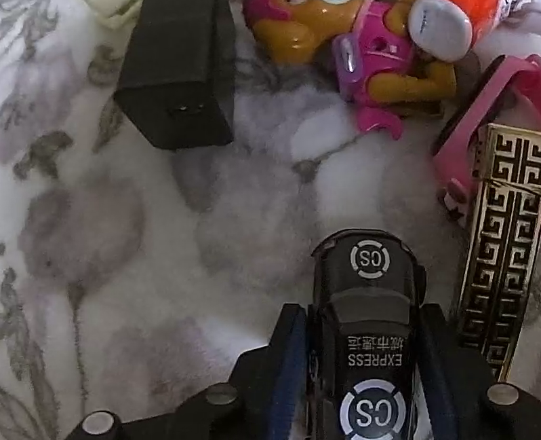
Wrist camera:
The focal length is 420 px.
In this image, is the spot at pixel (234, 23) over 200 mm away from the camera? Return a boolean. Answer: false
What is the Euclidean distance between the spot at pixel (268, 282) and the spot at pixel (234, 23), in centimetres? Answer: The distance of the spot at pixel (268, 282) from the spot at pixel (234, 23) is about 10 cm.
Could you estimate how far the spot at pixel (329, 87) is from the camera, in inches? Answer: The depth of the spot at pixel (329, 87) is 6 in.
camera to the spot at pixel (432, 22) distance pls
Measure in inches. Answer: The z-distance from the camera to the spot at pixel (432, 22) is 4 in.
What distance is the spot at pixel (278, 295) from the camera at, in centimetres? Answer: The spot at pixel (278, 295) has a depth from the camera of 13 cm.
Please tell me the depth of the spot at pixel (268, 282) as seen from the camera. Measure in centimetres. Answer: The spot at pixel (268, 282) is at a depth of 13 cm.
